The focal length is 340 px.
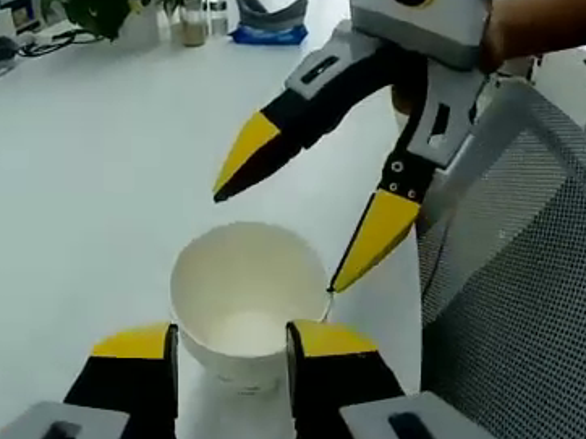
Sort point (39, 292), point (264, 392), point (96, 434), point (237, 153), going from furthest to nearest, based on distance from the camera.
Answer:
point (39, 292), point (264, 392), point (237, 153), point (96, 434)

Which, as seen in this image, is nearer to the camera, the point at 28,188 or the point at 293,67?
the point at 28,188

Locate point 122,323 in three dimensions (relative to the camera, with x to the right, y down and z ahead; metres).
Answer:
(-0.130, 0.087, 0.240)

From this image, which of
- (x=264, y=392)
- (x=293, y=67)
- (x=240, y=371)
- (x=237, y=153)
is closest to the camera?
(x=240, y=371)

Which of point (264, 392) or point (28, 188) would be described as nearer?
point (264, 392)

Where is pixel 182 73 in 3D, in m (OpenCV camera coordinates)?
(-0.203, -0.270, 0.573)

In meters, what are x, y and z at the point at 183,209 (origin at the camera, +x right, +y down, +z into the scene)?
(-0.110, -0.009, 0.334)

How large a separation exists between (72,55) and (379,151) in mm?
780

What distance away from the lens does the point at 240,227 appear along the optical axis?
0.18 m

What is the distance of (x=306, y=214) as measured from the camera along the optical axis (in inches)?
13.49

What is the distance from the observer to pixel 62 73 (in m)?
0.58

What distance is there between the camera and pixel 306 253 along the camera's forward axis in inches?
6.79

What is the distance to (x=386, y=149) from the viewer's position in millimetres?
431

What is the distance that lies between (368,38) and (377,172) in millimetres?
230

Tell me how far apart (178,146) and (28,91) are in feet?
1.46

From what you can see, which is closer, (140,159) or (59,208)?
(59,208)

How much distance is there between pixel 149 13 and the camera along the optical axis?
628 millimetres

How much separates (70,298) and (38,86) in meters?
0.57

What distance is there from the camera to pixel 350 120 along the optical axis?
1.561ft

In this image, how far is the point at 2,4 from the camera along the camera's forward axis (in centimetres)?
298.7

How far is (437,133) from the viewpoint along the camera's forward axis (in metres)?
0.16

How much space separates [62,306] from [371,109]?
18.99 inches

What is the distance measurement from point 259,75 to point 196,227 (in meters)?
0.37
